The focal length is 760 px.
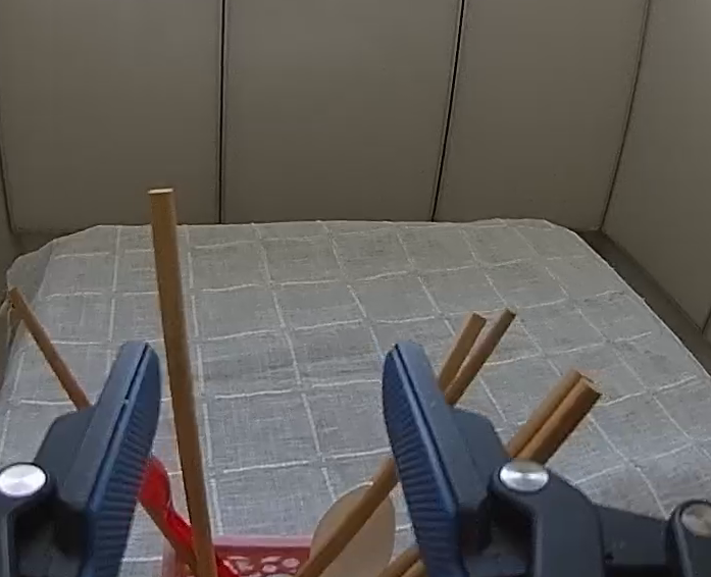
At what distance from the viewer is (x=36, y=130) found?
91.5 cm

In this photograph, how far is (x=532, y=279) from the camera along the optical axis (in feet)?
2.036

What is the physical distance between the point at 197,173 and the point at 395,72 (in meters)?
0.371

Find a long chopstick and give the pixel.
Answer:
[181, 376]

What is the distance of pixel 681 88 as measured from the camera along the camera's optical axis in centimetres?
97.5

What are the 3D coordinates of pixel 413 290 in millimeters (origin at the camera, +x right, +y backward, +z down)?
(54, -588, 2)

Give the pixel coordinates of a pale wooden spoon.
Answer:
(368,567)

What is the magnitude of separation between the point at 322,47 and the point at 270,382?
66.1 cm

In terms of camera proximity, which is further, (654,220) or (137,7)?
(654,220)

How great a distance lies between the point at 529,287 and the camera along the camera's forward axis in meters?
0.610

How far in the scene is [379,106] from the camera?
1020 millimetres

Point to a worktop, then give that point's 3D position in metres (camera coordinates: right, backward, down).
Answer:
(655,417), at (0.245, -0.466, 0.110)

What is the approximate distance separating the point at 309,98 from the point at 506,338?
604mm

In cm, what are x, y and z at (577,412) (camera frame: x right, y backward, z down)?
(6.5, -17.4, 3.7)

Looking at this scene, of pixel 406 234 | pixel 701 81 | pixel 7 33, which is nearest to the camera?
pixel 406 234

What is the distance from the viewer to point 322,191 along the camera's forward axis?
42.65 inches

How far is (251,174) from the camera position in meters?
1.039

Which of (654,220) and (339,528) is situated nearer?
(339,528)

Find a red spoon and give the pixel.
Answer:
(157, 488)

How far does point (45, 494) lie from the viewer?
0.067 metres

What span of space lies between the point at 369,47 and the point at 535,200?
0.456m
